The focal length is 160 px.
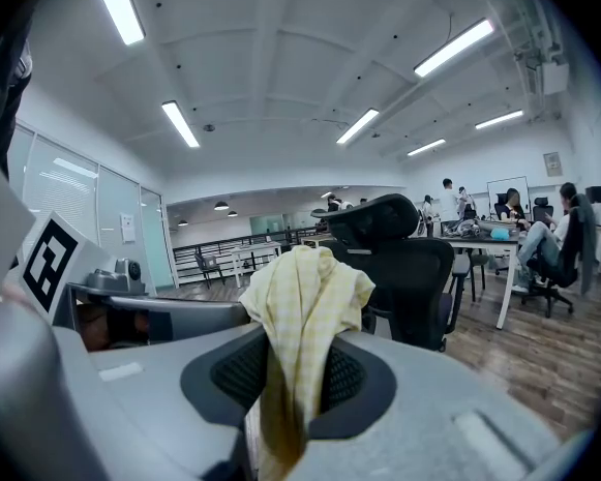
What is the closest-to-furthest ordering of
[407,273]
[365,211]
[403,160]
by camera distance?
1. [365,211]
2. [407,273]
3. [403,160]

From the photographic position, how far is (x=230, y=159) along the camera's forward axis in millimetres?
3536

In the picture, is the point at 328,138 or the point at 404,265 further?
the point at 328,138

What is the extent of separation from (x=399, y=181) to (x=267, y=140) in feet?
16.089

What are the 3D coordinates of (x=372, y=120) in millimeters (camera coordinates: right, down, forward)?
(1845, -3024, 3227)

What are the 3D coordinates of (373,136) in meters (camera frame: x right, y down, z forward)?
(1.642, -2.319, 2.960)

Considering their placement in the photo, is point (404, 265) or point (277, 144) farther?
point (277, 144)

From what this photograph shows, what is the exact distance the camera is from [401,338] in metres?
0.551

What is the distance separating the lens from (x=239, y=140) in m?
3.534

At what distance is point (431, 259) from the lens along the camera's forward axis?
361mm

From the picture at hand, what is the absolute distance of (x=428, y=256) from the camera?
0.363 m

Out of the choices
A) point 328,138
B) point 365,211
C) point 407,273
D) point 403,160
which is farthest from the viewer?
point 403,160

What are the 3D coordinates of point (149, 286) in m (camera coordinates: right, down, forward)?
(-2.763, 0.821, 2.091)

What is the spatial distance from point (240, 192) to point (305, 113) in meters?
2.485

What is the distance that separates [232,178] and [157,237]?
225.0 centimetres

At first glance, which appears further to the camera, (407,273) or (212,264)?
(212,264)

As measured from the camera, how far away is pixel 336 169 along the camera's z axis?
4.494m

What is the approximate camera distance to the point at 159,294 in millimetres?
2375

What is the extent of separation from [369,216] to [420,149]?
17.345 ft

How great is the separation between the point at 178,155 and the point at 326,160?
13.345ft

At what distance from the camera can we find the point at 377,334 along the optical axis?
64.8 centimetres

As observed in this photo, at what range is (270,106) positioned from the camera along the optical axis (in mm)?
2711

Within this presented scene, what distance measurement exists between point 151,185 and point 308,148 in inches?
161.87
